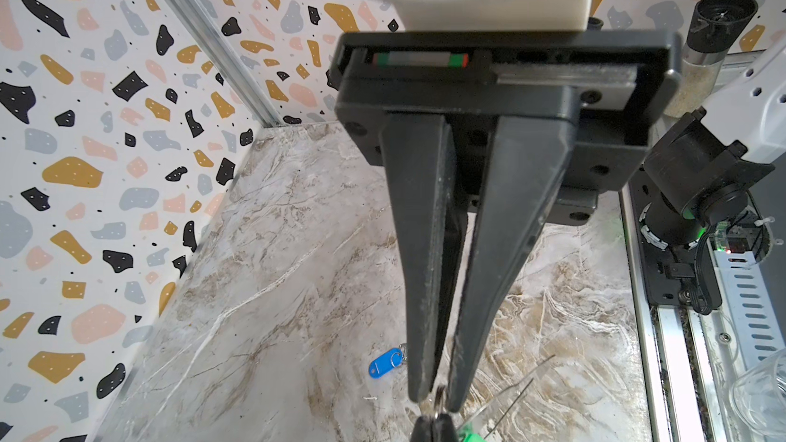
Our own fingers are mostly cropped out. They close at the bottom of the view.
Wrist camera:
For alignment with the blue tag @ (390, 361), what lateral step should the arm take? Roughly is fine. I need to move sideways to line up with the blue tag @ (390, 361), and the move is 5cm to the left.
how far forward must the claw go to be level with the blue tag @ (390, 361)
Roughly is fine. Looking down the gripper's axis, the fingertips are behind the blue tag @ (390, 361) by 25cm.
